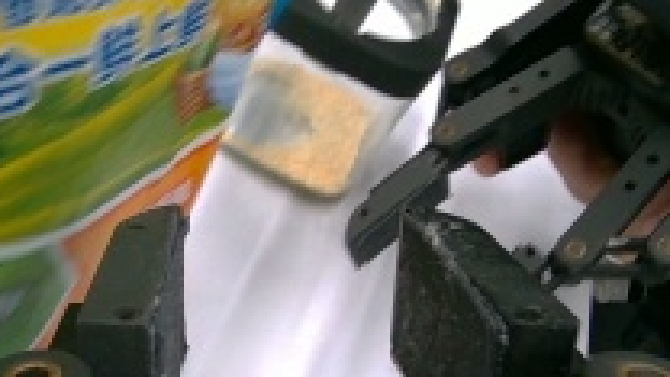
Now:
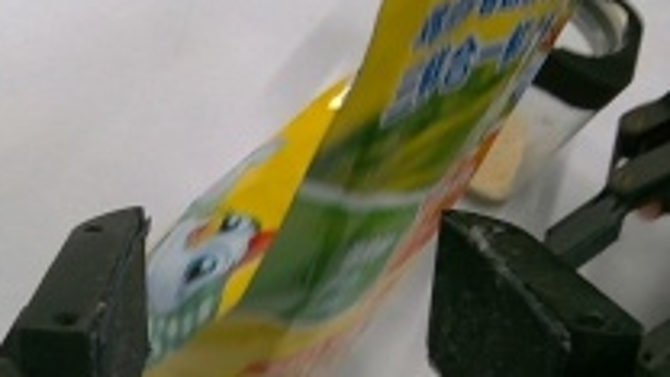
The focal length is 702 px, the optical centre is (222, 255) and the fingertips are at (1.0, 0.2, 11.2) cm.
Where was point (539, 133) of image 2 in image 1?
[367, 123]
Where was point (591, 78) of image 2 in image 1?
[396, 64]
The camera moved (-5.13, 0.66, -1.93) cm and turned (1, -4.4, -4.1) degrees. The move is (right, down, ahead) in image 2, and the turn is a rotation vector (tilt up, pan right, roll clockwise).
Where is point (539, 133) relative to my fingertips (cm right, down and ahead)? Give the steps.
Same point in image 1: (367, 123)
Lens distortion: small
With the camera's turn undone = (367, 123) rotated by (-1, 4.4, 4.1) degrees = (433, 146)
Shift in x = 433 - 539 = -106 px
Pixels from centre = 433 - 222 = 211 px
Depth = (focal length * move right - pixels from centre * move ahead) / shift = (702 * (-5.13) - 211 * (-1.93)) / (-106) = (-3601.26 - (-407.23)) / (-106) = -3194.03 / (-106) = 30.1 cm
Right of the camera = (x - centre x) * depth / focal length = (539 - 222) * 30.1 / 702 = 13.6 cm
Down from the camera = (y - centre y) * depth / focal length = (133 - 255) * 30.1 / 702 = -5.2 cm
Offset = (right, down, depth) - fingertips = (13.6, -5.2, 30.1) - (1.0, 0.2, 11.2) = (12.6, -5.4, 18.9) cm
Is that point where the fingertips would close? no
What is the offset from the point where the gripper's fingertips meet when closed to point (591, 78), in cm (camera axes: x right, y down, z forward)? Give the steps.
Same point in image 1: (396, 64)
Lens distortion: small
With the camera's turn undone = (396, 64) rotated by (-1, 4.4, 4.1) degrees = (467, 88)
Shift in x = 467 - 591 = -124 px
Pixels from centre = 467 - 222 = 245 px
Depth = (focal length * move right - pixels from centre * move ahead) / shift = (702 * (-5.13) - 245 * (-1.93)) / (-124) = (-3601.26 - (-472.85)) / (-124) = -3128.41 / (-124) = 25.2 cm
Right of the camera ≈ 13.4 cm
Down from the camera ≈ -6.4 cm
Offset = (right, down, depth) - fingertips = (13.4, -6.4, 25.2) - (1.0, 0.2, 11.2) = (12.4, -6.6, 14.0) cm
Is that point where the fingertips would close? no
